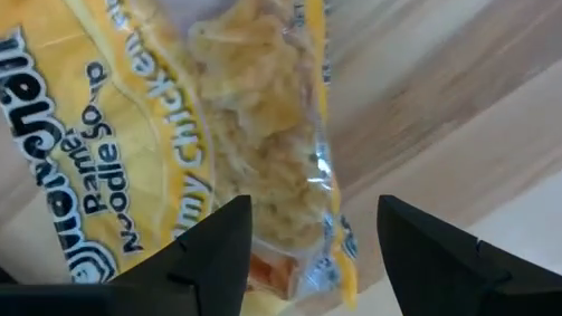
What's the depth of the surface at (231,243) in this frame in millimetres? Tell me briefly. The surface at (231,243) sits about 81 mm away.
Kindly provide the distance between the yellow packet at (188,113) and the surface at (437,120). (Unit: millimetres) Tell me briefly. It's about 97 mm.
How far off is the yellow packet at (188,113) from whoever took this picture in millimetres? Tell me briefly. I'd say 110 mm.
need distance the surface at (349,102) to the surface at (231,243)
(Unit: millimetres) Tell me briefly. 84 mm
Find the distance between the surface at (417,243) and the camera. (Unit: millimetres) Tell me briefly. About 81 mm from the camera.
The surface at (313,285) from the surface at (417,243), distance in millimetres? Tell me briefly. My estimate is 56 mm.
